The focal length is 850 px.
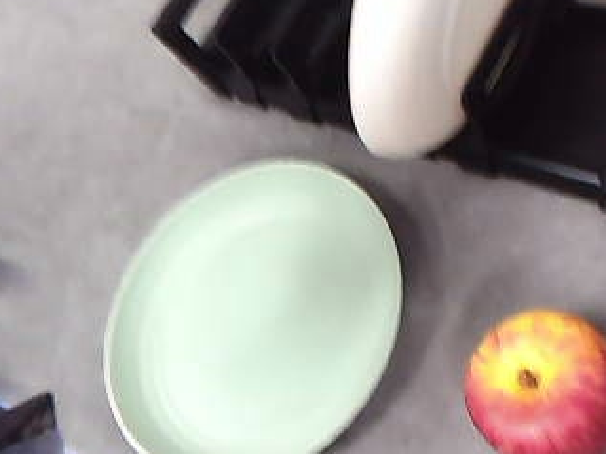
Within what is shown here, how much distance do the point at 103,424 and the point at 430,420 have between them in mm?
221

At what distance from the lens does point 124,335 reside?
55.3 cm

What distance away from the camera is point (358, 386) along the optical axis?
462 mm

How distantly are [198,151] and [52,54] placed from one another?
20.6 cm

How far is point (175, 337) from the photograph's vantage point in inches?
21.74

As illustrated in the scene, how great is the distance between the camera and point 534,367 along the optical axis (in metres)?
0.366

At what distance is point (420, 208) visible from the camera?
506 mm

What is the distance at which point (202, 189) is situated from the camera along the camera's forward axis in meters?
0.599

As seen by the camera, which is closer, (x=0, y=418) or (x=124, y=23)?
(x=0, y=418)

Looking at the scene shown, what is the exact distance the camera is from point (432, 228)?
49.7cm

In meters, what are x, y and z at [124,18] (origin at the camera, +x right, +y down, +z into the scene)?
(-0.145, -0.170, 0.719)

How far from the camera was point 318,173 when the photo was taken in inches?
20.85

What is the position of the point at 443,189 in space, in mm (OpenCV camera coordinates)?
(84, -23, 505)

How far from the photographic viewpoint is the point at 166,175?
621mm

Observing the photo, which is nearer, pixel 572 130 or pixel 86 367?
pixel 572 130

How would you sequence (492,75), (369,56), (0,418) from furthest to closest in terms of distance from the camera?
(492,75)
(369,56)
(0,418)

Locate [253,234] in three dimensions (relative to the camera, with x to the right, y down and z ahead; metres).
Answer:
(-0.032, 0.005, 0.555)

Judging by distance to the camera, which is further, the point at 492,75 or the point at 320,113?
the point at 320,113

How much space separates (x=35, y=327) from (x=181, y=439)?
169mm

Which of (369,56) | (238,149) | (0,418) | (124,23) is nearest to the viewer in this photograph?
(0,418)

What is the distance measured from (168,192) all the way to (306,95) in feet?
0.425

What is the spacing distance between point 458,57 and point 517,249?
0.387 feet

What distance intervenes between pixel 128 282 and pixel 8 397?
12.5 centimetres
